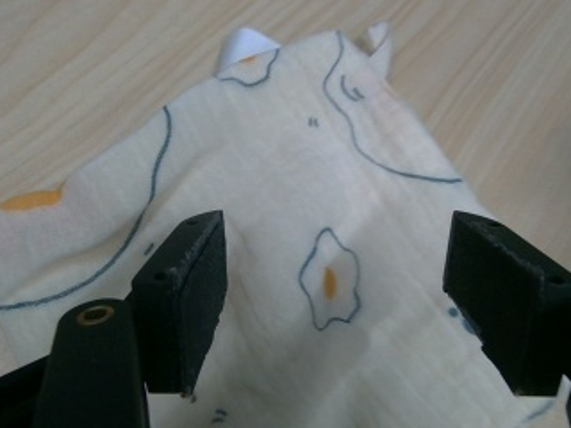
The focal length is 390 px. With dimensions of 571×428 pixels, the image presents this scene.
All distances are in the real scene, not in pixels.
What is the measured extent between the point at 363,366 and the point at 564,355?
0.069m

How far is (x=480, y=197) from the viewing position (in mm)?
157

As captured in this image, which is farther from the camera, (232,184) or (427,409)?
(232,184)

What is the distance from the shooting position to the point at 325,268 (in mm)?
138

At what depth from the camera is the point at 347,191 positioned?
151 millimetres

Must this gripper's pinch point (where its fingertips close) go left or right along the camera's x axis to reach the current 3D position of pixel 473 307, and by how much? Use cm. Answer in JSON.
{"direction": "right", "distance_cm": 2.8}

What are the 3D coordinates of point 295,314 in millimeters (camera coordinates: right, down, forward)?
(3, 34, 131)

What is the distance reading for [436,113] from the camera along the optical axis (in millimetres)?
171

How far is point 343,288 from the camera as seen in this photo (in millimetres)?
136

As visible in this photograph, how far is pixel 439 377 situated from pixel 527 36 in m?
0.181

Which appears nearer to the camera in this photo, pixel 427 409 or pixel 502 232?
pixel 502 232

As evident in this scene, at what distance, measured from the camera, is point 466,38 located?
0.192 m

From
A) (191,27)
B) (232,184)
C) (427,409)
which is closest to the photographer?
(427,409)

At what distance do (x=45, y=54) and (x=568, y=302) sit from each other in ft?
0.622

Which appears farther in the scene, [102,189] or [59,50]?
[59,50]

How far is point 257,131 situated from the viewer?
156 millimetres

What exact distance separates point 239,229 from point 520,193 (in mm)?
119

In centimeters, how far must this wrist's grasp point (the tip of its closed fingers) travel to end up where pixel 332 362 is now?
4.3

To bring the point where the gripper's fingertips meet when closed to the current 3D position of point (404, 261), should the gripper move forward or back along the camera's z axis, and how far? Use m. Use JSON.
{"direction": "forward", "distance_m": 0.030}

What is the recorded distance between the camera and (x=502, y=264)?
7.6cm

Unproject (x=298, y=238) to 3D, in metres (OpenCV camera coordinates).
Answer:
(0.005, 0.009, 0.141)

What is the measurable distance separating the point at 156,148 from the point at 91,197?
1.11 inches

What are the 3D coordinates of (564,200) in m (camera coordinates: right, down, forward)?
(0.122, -0.006, 0.162)

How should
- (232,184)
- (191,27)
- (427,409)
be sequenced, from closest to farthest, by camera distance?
1. (427,409)
2. (232,184)
3. (191,27)

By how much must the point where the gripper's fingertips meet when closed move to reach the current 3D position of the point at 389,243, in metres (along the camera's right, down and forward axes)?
(0.025, 0.004, 0.032)

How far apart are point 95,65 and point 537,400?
7.84 inches

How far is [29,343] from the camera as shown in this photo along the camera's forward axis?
0.386ft
